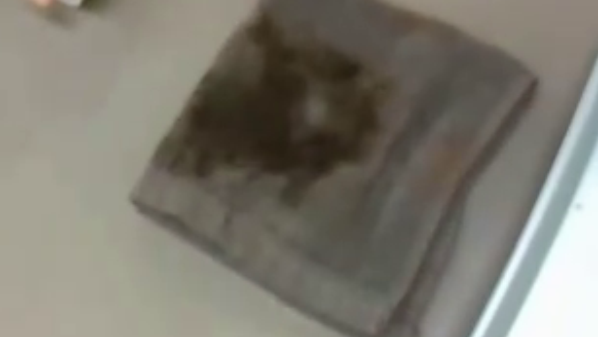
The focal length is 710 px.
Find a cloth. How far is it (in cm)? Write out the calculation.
Position in the image: (318, 160)
Edges: (264, 285), (402, 9)
Apparent span = √((402 - 264)² + (285 - 9)²) = 309 px
Actual span ≈ 16.0 cm
Depth = focal length × actual span / apparent span = 710 × 16.0 / 309 = 36.8 cm
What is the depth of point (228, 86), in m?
0.37
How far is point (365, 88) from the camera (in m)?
0.35
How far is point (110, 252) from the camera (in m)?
0.38
